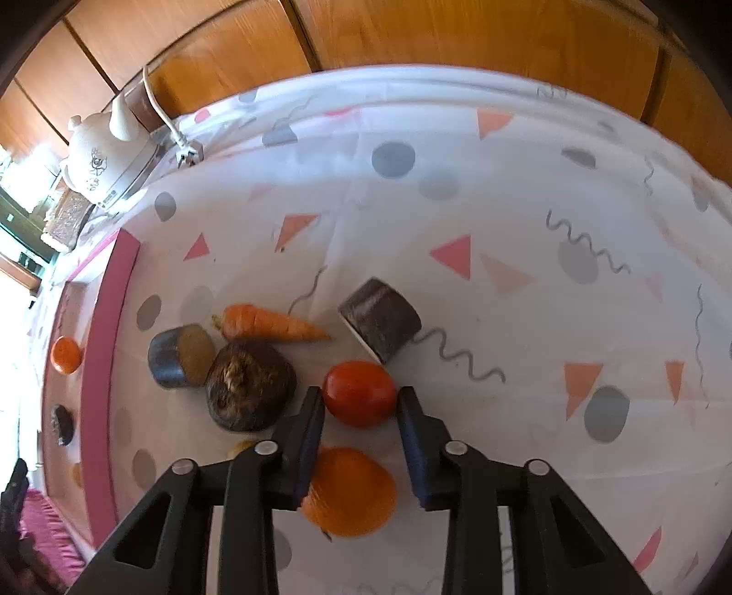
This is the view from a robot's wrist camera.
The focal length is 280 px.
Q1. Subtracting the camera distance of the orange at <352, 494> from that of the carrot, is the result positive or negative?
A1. positive

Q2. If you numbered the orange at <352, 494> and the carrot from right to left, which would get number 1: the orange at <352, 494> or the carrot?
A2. the orange

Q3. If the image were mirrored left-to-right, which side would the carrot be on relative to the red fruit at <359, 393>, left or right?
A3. right

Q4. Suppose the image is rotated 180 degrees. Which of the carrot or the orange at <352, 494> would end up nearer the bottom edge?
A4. the carrot

